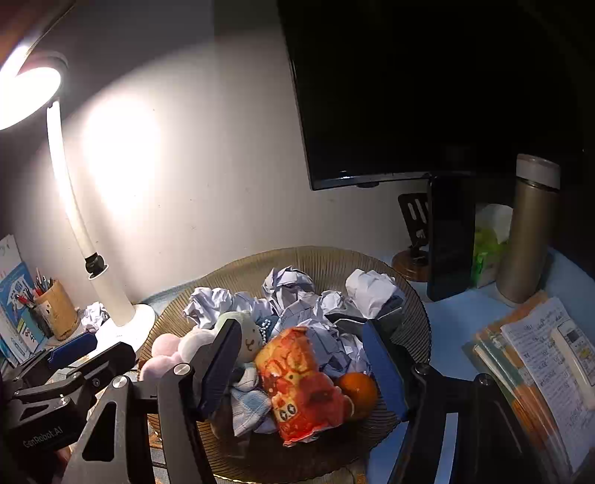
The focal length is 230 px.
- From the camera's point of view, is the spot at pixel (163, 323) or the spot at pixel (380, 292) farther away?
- the spot at pixel (163, 323)
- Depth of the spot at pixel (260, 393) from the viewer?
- ~13.8 cm
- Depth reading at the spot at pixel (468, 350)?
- ~19.5 cm
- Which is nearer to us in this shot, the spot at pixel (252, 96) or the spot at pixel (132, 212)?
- the spot at pixel (252, 96)
